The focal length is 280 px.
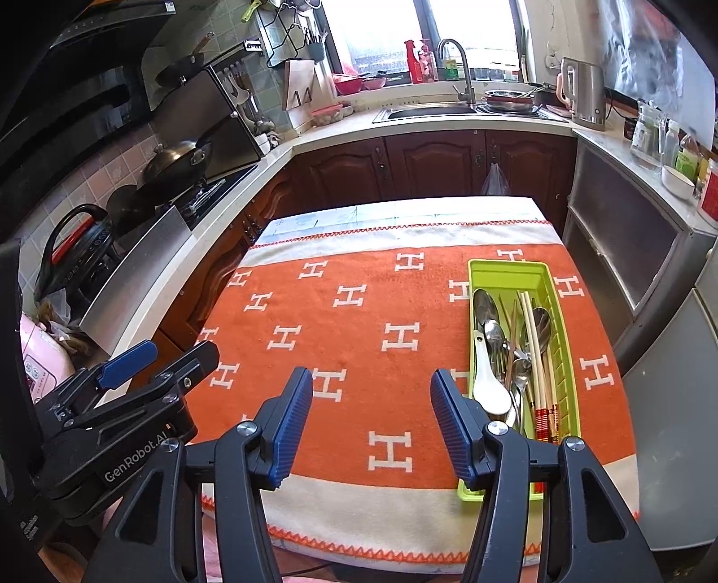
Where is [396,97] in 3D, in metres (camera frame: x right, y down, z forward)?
(0.134, -1.090, 1.128)

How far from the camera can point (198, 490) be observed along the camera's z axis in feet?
0.202

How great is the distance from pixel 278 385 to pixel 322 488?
5.97 inches

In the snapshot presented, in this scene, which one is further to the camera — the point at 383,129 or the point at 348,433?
the point at 383,129

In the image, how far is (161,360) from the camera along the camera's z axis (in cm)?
42.2

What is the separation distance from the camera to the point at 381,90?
3.647 ft

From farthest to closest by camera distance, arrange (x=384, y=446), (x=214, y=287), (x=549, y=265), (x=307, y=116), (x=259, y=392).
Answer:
(x=307, y=116) > (x=214, y=287) > (x=549, y=265) > (x=259, y=392) > (x=384, y=446)

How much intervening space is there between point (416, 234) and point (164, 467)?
0.504 meters

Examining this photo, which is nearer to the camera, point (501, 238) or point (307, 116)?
point (501, 238)

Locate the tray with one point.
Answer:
(507, 266)

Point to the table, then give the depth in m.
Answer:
(404, 211), 0.570 m

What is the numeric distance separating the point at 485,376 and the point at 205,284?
595 mm

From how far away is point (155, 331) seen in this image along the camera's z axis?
39.5cm

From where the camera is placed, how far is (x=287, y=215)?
92.6 centimetres

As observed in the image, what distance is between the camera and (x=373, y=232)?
0.532 meters

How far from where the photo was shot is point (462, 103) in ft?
3.342

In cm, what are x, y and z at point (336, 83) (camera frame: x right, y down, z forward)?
(-18.5, -119.3, 110.3)

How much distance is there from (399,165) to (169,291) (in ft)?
2.808

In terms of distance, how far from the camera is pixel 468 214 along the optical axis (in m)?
0.518
